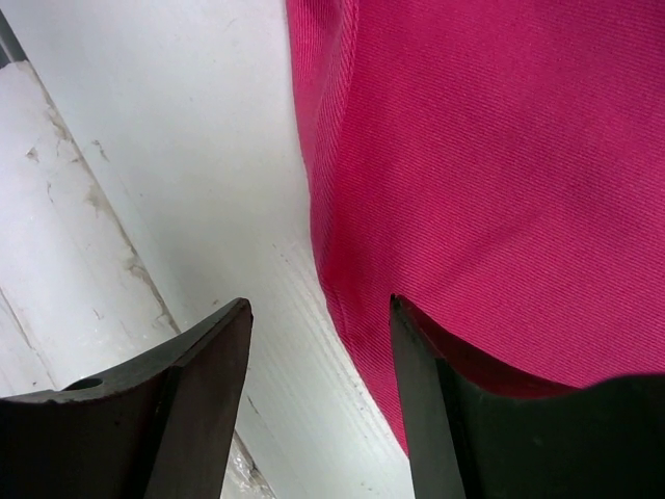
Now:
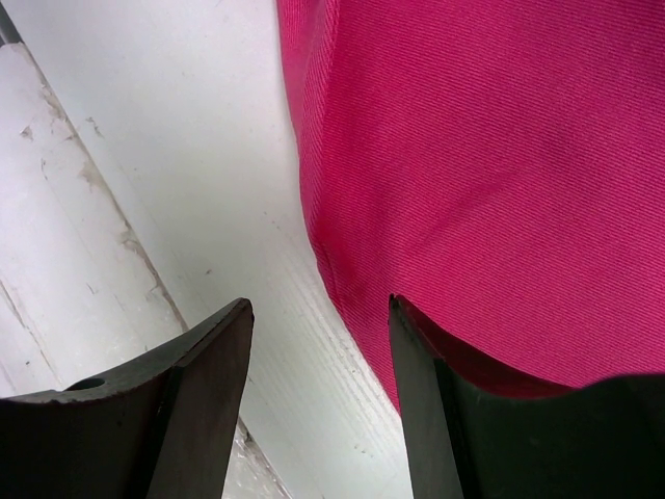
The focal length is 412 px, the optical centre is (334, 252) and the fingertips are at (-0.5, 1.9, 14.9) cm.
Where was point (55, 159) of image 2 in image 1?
[61, 182]
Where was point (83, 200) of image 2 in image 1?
[89, 224]
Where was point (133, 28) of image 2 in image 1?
[139, 50]
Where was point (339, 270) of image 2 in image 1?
[348, 311]
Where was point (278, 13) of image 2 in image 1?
[290, 41]
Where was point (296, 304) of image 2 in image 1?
[304, 338]
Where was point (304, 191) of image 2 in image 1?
[315, 228]
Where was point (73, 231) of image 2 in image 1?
[79, 255]
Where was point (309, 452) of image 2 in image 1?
[314, 486]
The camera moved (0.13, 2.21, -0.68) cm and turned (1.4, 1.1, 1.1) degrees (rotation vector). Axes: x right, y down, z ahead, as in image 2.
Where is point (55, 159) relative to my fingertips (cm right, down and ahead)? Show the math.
Match in image 1: (61, 182)
Lens distortion: small
With the camera's turn undone = (61, 182) rotated by (-1.4, -1.1, -1.1) degrees = (49, 197)
Parallax in y = 197 - 159 = 38 px
Pixels from centre = 197 - 252 = -55 px
Depth = (focal length * move down - pixels from centre * move ahead) / parallax = (412 * 2.21 - (-55) * (-0.68)) / 38 = (910.52 - 37.4) / 38 = 873.12 / 38 = 23.0 cm
Right of the camera ≈ -15.8 cm
Down from the camera ≈ -5.3 cm
From the fingertips = (right, down, depth) - fingertips = (-15.8, -5.3, 23.0) - (-0.5, 1.9, 14.9) = (-15.3, -7.2, 8.1) cm
Between the fingers? no
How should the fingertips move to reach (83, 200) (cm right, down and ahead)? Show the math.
Match in image 1: (89, 224)
Lens distortion: small
With the camera's turn undone = (89, 224) rotated by (-1.4, -1.1, -1.1) degrees = (78, 239)
Parallax in y = 239 - 200 = 39 px
Pixels from centre = 239 - 252 = -13 px
Depth = (focal length * move down - pixels from centre * move ahead) / parallax = (412 * 2.21 - (-13) * (-0.68)) / 39 = (910.52 - 8.84) / 39 = 901.68 / 39 = 23.1 cm
Right of the camera ≈ -14.2 cm
Down from the camera ≈ -3.0 cm
From the fingertips = (right, down, depth) - fingertips = (-14.2, -3.0, 23.1) - (-0.5, 1.9, 14.9) = (-13.7, -4.9, 8.2) cm
Between the fingers? no
